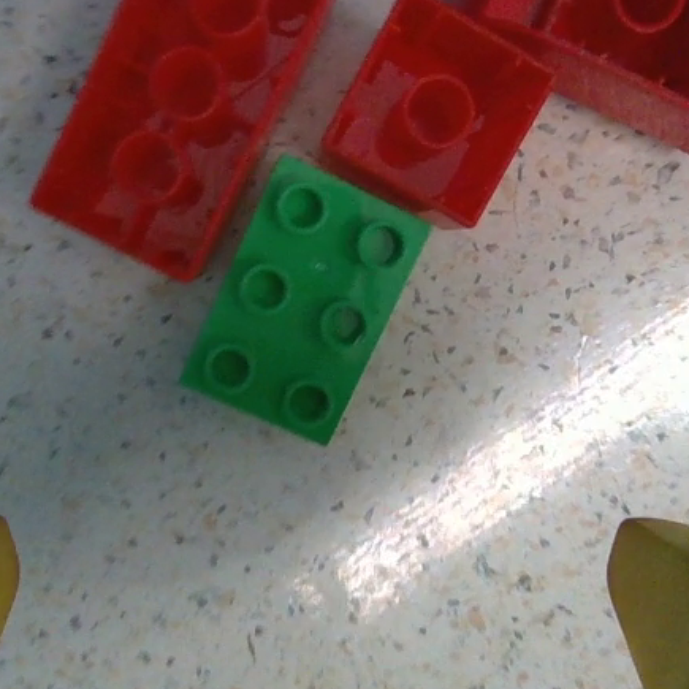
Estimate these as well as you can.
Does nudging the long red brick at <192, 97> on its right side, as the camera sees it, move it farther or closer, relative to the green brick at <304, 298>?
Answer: farther
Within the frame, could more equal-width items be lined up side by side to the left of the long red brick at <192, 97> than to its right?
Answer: no
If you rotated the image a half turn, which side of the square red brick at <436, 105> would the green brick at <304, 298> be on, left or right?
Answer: right
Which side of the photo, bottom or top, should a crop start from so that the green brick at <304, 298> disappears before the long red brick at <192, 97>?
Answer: bottom
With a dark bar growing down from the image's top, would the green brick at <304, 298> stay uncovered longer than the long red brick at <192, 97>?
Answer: yes
